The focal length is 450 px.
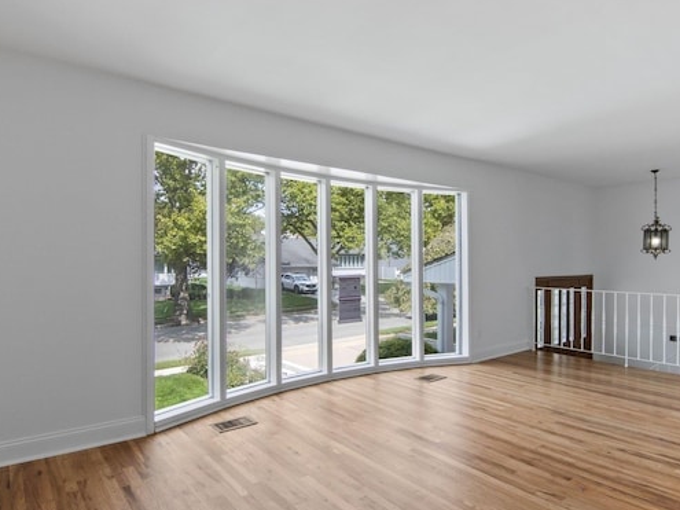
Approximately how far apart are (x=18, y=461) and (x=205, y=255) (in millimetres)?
1859

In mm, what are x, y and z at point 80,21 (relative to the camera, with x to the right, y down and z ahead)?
(-1414, -1276, 2541)

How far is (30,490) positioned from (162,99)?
267 centimetres

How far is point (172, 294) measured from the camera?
3663 mm

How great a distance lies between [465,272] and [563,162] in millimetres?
2010

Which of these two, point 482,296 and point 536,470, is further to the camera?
point 482,296

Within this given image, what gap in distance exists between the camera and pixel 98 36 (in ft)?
8.86

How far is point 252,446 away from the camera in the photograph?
121 inches

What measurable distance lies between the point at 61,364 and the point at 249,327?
60.9 inches

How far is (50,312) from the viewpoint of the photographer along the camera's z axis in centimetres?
300

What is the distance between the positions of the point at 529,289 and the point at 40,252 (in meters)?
5.82

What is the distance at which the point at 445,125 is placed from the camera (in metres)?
4.30

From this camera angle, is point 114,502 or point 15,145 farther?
point 15,145

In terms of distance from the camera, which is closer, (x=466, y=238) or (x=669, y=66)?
(x=669, y=66)

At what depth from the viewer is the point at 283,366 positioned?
14.7ft

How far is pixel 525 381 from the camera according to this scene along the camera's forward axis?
4.65 metres

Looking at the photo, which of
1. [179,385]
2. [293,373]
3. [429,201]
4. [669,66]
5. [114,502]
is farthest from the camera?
[429,201]

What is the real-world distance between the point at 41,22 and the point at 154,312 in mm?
1962

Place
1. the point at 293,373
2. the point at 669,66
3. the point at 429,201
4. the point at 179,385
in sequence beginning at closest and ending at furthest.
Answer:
the point at 669,66 < the point at 179,385 < the point at 293,373 < the point at 429,201

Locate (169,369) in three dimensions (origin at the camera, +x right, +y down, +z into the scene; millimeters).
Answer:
(-1361, 918, 3640)

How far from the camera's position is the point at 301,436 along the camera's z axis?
3236mm

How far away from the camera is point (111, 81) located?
3.25 m

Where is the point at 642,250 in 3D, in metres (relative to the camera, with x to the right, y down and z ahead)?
(4.94, -0.07, 7.00)
